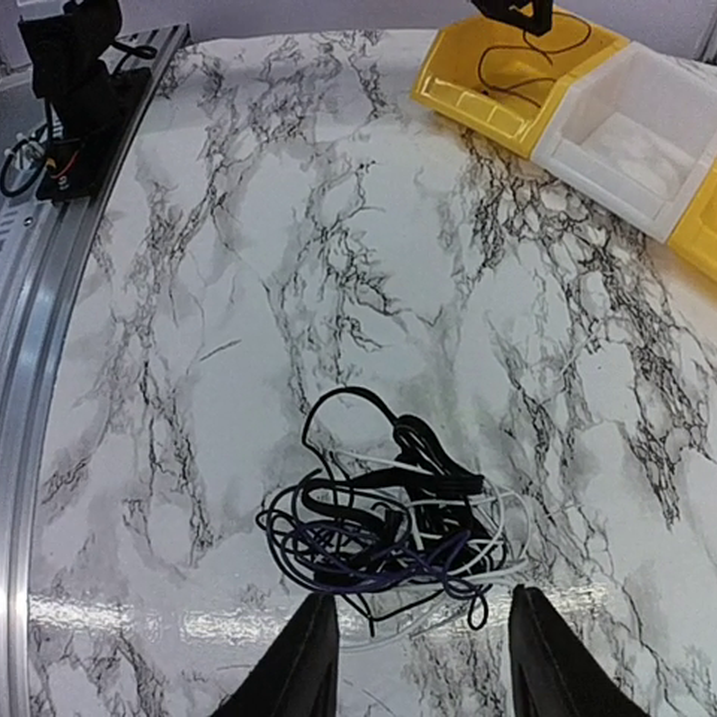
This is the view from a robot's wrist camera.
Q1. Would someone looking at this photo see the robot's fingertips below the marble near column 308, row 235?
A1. yes

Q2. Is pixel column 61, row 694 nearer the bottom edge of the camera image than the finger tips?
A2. yes

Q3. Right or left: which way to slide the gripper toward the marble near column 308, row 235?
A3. left

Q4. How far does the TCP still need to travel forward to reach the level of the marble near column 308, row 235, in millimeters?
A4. 291 mm

